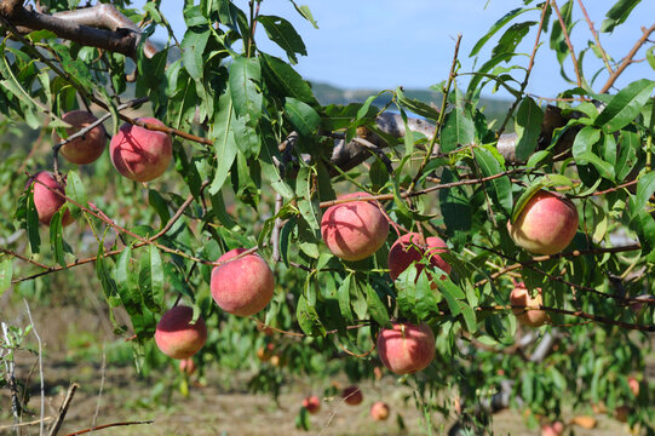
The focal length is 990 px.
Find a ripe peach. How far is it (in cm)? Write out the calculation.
Location: (545, 224)
Edge pixels: (516, 242), (574, 205)
Span in pixels = sqrt((574 - 516)^2 + (242 - 205)^2) = 69 px
Real span: about 7.2 cm
Depth = focal length * real span / span in pixels = 990 * 7.2 / 69 = 103.3 cm
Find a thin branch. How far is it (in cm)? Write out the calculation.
Location: (627, 58)
Edge pixels: (602, 92), (654, 24)
Span in pixels = sqrt((654 - 602)^2 + (92 - 24)^2) = 86 px
Real span: about 10.8 cm
Depth = focal length * real span / span in pixels = 990 * 10.8 / 86 = 124.3 cm
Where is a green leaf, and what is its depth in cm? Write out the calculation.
Location: (223, 142)
Edge pixels: (217, 191), (227, 91)
Span in pixels = sqrt((227 - 217)^2 + (191 - 91)^2) = 100 px
Real span: about 10.8 cm
Depth = focal length * real span / span in pixels = 990 * 10.8 / 100 = 106.9 cm
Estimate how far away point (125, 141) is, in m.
1.224
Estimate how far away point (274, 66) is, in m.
1.040
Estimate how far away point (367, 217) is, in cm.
102.7
